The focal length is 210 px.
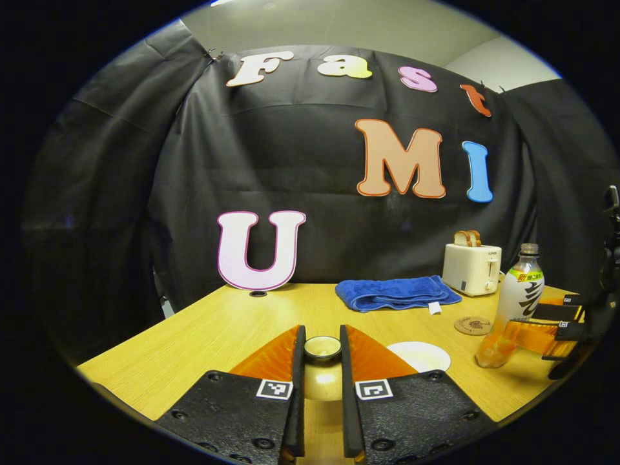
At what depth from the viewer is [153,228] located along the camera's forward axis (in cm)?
62.0

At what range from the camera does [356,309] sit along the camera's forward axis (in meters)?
0.476

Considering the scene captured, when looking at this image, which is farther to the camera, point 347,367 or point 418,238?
point 418,238

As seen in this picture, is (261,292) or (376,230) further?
(376,230)

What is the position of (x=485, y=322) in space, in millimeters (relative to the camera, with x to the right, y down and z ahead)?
(380, 226, 290)

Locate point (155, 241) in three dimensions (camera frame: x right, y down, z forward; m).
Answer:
(-0.585, 0.037, 0.627)

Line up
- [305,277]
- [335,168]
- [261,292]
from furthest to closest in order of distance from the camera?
[305,277], [335,168], [261,292]

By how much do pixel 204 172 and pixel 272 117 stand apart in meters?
0.353

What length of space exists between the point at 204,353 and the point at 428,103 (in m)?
1.183

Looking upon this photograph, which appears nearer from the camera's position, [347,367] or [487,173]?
[347,367]

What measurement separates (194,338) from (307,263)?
509 millimetres

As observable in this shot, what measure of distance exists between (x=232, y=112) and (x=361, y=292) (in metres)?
0.913

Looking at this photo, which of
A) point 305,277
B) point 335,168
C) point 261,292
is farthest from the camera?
point 305,277

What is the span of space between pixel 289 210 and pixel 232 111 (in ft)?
1.837

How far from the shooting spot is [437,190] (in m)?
0.671

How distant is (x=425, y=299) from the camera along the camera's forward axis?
47.5cm

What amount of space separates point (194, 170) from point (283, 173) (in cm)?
35.3

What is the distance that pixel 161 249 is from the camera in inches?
25.04

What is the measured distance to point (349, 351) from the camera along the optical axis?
0.102 m

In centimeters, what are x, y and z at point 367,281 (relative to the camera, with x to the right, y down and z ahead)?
(18.0, 17.7, 62.5)

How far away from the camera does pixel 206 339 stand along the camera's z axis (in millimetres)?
297

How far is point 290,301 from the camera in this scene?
55.8 cm

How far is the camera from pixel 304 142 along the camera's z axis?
2.234ft
